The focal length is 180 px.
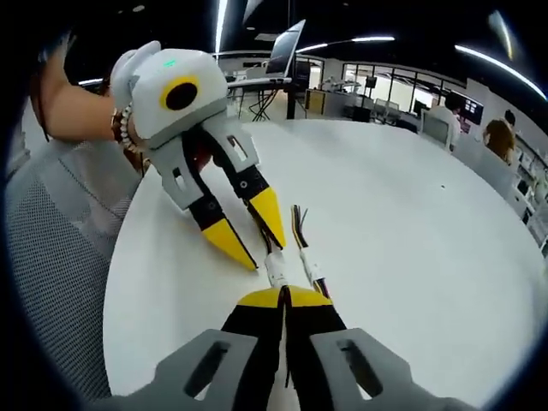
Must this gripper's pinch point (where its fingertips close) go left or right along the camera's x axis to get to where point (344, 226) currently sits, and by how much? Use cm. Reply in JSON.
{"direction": "right", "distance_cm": 6.0}

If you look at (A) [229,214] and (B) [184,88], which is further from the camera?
(A) [229,214]

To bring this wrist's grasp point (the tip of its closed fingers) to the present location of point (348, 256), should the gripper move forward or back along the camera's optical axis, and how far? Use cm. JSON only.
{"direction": "forward", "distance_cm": 3.4}

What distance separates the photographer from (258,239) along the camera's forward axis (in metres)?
0.176

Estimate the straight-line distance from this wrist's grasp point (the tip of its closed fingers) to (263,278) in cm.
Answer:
3.0

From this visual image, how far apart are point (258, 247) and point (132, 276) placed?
0.450 ft

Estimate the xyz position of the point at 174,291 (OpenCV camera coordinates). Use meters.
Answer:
(-0.091, 0.071, 0.124)

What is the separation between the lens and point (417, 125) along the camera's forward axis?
293.7cm

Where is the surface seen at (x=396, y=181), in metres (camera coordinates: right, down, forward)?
(0.213, -0.049, 0.281)

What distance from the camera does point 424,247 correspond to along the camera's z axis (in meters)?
0.165

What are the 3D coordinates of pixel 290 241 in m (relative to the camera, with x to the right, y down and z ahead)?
(0.010, 0.032, 0.175)

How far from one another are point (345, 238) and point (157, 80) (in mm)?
211

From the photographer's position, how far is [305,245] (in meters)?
0.164

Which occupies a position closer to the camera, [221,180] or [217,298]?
[217,298]

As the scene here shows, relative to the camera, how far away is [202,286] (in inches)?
5.19

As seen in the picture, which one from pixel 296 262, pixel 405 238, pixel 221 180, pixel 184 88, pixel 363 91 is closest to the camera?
pixel 184 88

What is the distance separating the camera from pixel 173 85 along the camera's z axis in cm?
7.8

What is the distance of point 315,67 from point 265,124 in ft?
20.105

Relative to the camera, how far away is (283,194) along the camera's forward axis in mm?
235

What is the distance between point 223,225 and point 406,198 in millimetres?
272

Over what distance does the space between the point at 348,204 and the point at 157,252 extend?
234mm

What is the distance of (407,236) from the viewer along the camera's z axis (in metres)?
0.179

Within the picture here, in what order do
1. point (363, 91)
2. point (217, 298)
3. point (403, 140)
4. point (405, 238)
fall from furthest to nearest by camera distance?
point (363, 91)
point (403, 140)
point (405, 238)
point (217, 298)

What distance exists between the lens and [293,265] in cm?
15.4

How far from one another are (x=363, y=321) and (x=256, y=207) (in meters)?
0.125

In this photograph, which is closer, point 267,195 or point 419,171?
point 267,195

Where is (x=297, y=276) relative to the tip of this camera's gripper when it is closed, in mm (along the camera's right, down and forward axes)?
(3, 2, 17)
